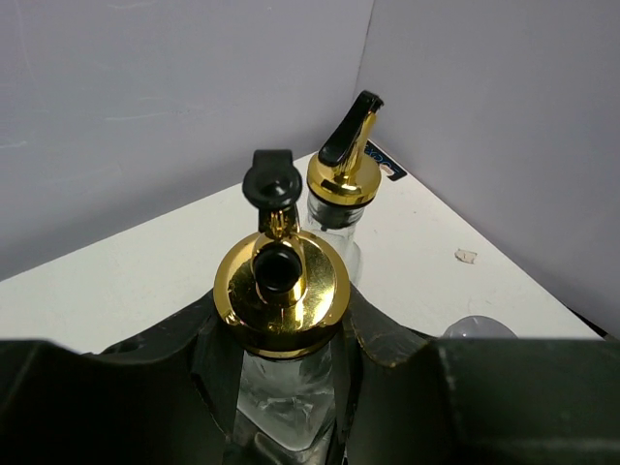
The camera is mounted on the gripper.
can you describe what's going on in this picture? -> a dark gripper is around a clear glass bottle with a shiny gold top and a black flip cap, seen from above. another bottle with a similar top stands behind it on a white surface. plain greyish walls meet in a corner at the back.
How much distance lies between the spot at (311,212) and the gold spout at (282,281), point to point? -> About 100 millimeters apart.
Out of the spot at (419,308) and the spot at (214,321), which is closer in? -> Should be the spot at (214,321).
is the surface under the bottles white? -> yes, it's white
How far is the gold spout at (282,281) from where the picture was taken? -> The gold spout at (282,281) sits about 101 millimeters away.
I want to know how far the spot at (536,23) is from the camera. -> It's roughly 390 millimeters from the lens.
